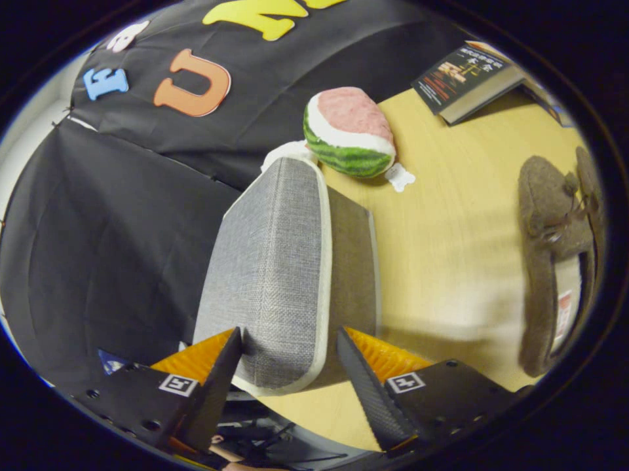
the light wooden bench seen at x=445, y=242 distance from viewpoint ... 8.8 in.
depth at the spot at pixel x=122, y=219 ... 25.2 in.
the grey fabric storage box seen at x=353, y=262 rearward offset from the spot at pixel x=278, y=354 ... 4.6 in.
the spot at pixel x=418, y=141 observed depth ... 12.3 in.
